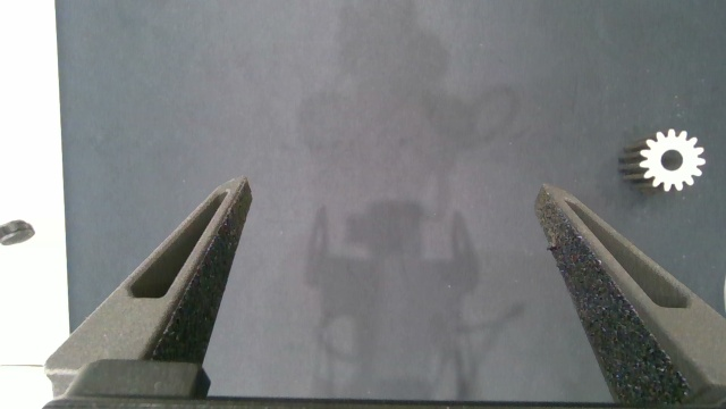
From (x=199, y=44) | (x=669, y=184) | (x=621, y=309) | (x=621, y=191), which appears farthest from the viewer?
(x=199, y=44)

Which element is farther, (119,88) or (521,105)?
(119,88)

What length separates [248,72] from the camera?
0.995 feet

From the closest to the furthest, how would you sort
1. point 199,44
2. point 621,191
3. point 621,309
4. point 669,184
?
point 621,309, point 669,184, point 621,191, point 199,44

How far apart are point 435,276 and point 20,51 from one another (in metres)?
0.400

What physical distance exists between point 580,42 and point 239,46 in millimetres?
273

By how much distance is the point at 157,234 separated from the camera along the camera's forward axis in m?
0.308

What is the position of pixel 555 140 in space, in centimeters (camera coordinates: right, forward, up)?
(15.1, 28.7, 5.0)

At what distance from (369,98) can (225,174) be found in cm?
13.4

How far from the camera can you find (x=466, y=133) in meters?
0.292

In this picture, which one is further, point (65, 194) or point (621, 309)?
point (65, 194)

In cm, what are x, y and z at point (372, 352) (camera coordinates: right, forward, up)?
(0.8, 29.9, -12.1)

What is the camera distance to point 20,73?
0.316 metres

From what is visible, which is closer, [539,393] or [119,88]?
[539,393]

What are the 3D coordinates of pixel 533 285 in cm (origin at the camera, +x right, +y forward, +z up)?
(13.4, 28.8, -6.4)

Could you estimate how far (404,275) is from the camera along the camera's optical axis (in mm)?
296

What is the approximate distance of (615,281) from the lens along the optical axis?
8.4 cm

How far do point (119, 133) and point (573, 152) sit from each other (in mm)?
372

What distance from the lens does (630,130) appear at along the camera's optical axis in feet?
0.928

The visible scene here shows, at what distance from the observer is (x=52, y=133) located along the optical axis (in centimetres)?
31.4

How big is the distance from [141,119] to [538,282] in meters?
0.352

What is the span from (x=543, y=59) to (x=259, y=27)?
23.1cm

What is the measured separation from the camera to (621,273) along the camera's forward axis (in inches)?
3.37
